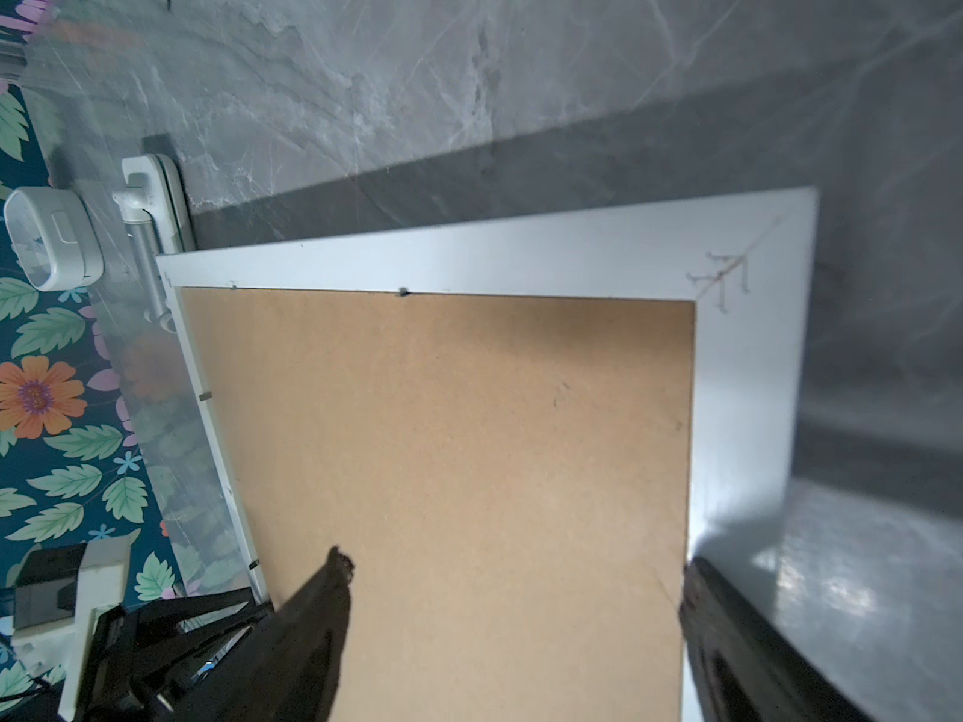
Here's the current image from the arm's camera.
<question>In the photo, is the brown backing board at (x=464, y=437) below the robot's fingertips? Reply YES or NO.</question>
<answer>NO</answer>
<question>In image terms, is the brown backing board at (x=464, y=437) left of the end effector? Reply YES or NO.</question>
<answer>YES</answer>
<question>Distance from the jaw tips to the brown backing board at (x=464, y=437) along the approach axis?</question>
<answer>5.1 cm</answer>
